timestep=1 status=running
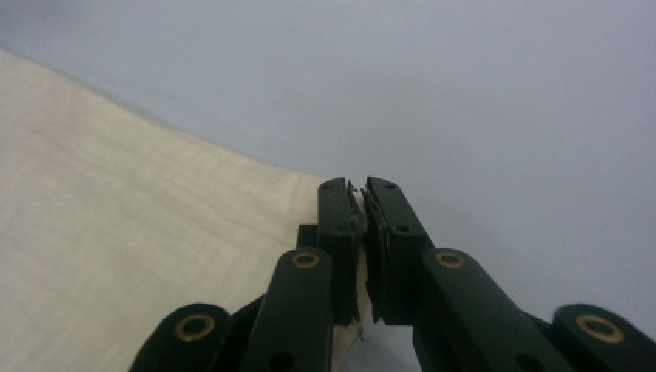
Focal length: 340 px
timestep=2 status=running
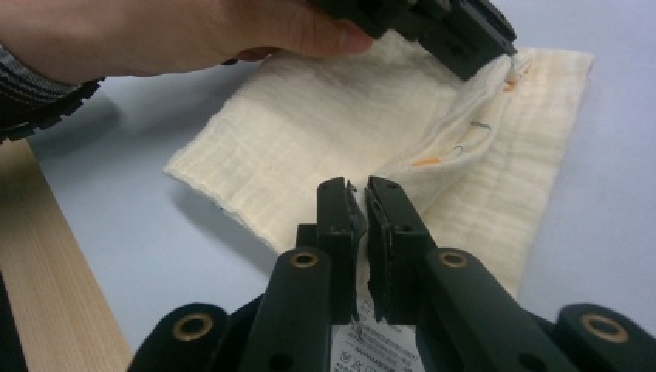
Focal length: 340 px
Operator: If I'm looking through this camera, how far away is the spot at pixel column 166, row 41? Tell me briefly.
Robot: Roughly 6.2 inches from the viewpoint.
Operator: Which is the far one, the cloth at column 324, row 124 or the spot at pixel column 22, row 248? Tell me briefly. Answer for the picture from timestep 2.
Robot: The spot at pixel column 22, row 248.
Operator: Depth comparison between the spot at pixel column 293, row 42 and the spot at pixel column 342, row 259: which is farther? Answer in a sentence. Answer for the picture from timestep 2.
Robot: My answer is the spot at pixel column 293, row 42.
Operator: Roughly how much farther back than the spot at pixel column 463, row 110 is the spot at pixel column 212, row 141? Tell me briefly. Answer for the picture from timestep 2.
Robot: Around 1.2 inches, I think.
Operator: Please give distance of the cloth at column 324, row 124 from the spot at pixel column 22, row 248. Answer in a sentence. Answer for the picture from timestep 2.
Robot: It comes to 7.6 inches.
